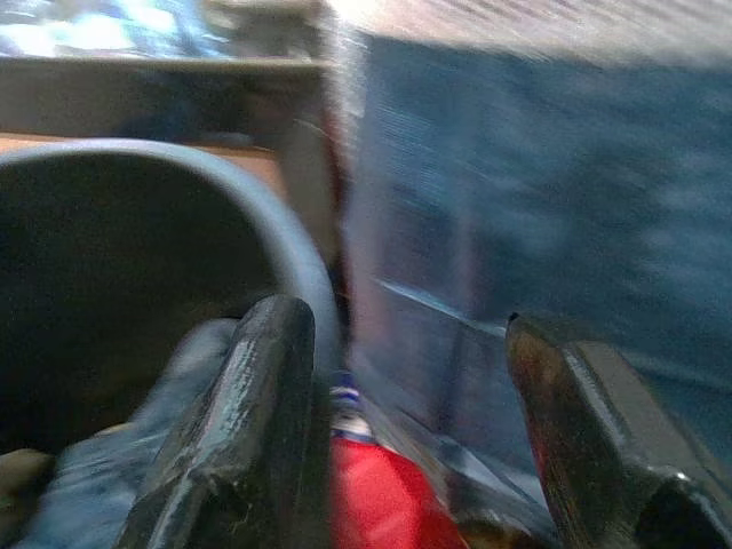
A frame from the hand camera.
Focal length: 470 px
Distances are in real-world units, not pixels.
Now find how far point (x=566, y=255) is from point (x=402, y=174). roughly 11.8cm
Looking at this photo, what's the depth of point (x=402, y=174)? Its depth is about 31.8cm.
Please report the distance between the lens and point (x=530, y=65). Its depth is about 21.9cm.
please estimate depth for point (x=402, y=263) Estimated at 37.0cm.
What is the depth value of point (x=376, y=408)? 56.7cm.
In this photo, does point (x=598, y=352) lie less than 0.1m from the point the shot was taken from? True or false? true
